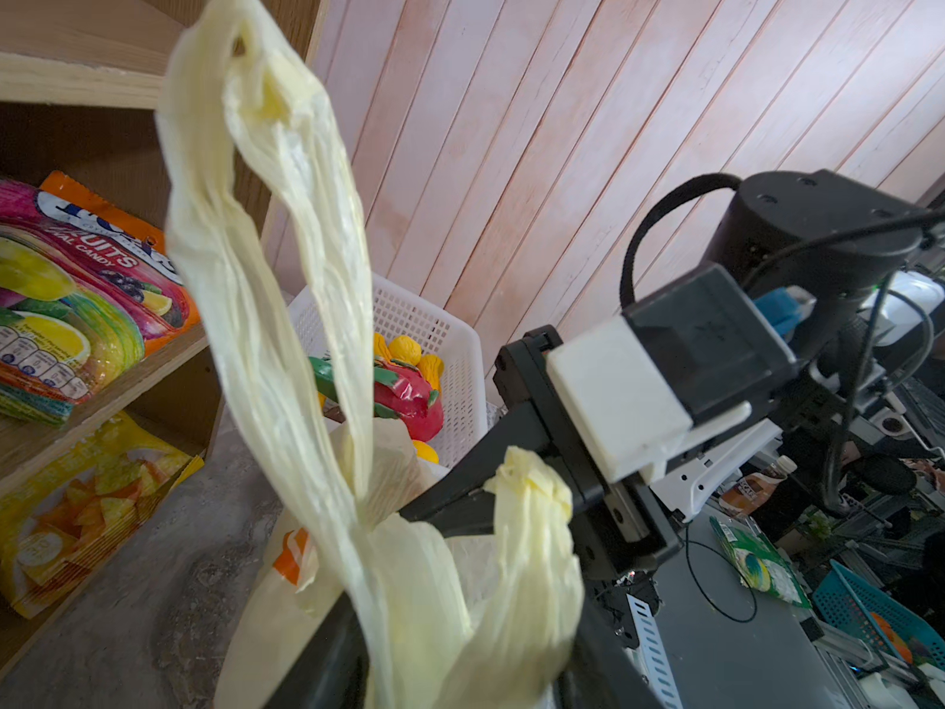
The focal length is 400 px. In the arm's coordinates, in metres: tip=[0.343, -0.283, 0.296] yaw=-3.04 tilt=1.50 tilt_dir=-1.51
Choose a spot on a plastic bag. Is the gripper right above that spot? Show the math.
Plastic bag: at (58, 525)
Going straight down, the gripper lands at: (454, 595)
Error right in the picture ≈ -0.186 m
Error up in the picture ≈ 0.127 m
Picture right, in the arm's axes = (cos(yaw), sin(yaw)) = (cos(-3.04), sin(-3.04)) = (-0.995, -0.101)
Picture up, in the arm's axes = (-sin(yaw), cos(yaw)) = (0.101, -0.995)
Move = error right × picture right + error up × picture up = -0.186 × (-0.995, -0.101) + 0.127 × (0.101, -0.995) = (0.198, -0.108) m
Goal = tip + move = (0.343, -0.283) + (0.198, -0.108) = (0.541, -0.391) m
Distance to move = √(0.198² + (-0.108)²) = 0.226 m
Lined up (within 0.02 m)? 0.226 ≥ 0.02, so no
